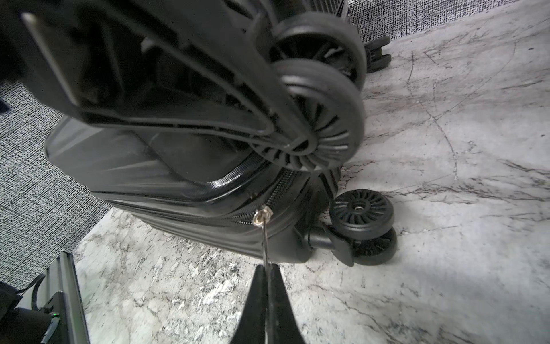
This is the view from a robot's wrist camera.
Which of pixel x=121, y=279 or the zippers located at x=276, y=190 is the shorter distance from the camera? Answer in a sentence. Of pixel x=121, y=279 and the zippers located at x=276, y=190, the lower depth value goes to the zippers located at x=276, y=190.
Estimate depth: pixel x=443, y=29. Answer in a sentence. Pixel x=443, y=29 sits 35.7 cm from the camera.
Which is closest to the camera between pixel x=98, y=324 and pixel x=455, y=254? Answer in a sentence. Comparing how far pixel x=98, y=324 and pixel x=455, y=254 are from the camera, the nearer is pixel x=455, y=254.
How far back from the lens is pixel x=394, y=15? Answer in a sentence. Measured from the camera, pixel x=394, y=15 is 41.9 cm away.
